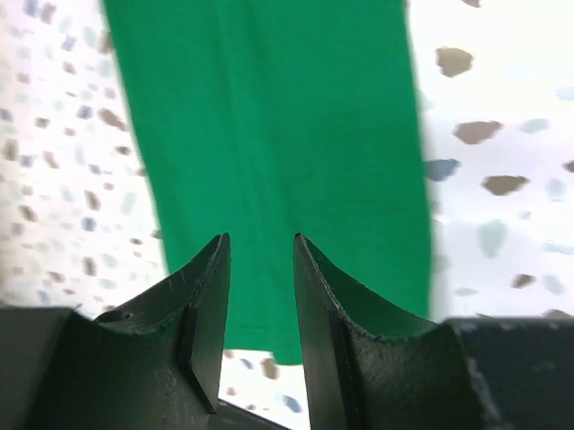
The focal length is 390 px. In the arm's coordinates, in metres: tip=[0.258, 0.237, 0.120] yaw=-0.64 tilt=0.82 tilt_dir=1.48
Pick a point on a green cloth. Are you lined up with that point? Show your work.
Green cloth: at (263, 62)
Going straight down, the gripper lands at: (346, 197)
Gap right in the picture ~ -0.053 m
Gap up in the picture ~ 0.081 m
Picture right, in the arm's axes = (cos(yaw), sin(yaw)) = (cos(-0.64), sin(-0.64)) = (0.802, -0.597)
Picture up, in the arm's axes = (-sin(yaw), cos(yaw)) = (0.597, 0.802)
Move = gap right * picture right + gap up * picture up = -0.053 * (0.802, -0.597) + 0.081 * (0.597, 0.802) = (0.006, 0.097) m
Target = tip + move = (0.258, 0.237) + (0.006, 0.097) = (0.264, 0.334) m
Distance to move = sqrt(0.006**2 + 0.097**2) = 0.097 m
Lined up (within 0.02 m)? 0.097 >= 0.02, so no
